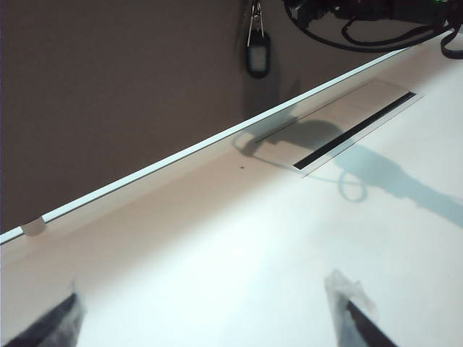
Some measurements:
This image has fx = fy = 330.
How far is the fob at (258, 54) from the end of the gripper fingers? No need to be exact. 440 millimetres
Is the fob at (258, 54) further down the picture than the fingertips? no
